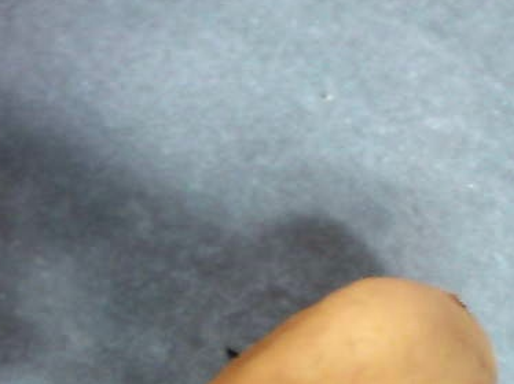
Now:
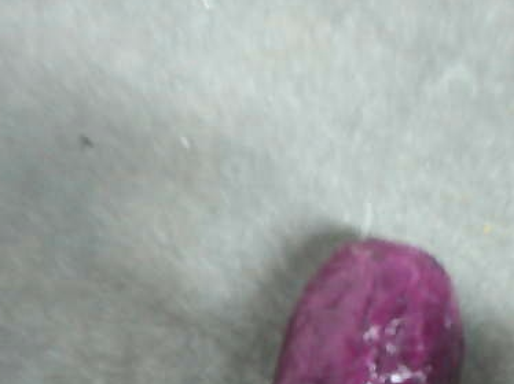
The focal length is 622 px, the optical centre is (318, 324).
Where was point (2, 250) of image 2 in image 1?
out of view
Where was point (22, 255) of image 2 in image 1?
out of view
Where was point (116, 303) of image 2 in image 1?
out of view
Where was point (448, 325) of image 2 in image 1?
moved
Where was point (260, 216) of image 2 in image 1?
out of view
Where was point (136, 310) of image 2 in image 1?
out of view
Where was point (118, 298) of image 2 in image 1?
out of view
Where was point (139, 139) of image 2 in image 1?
out of view
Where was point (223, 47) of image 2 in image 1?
out of view
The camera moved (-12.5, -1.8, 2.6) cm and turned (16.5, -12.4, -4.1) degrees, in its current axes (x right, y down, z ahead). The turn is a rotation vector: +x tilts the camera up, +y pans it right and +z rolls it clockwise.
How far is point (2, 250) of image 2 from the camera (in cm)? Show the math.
Same point in image 1: out of view, so can't triangulate
Estimated depth ≈ 18.3 cm
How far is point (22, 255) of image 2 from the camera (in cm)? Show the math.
Same point in image 1: out of view, so can't triangulate
Estimated depth ≈ 18.2 cm
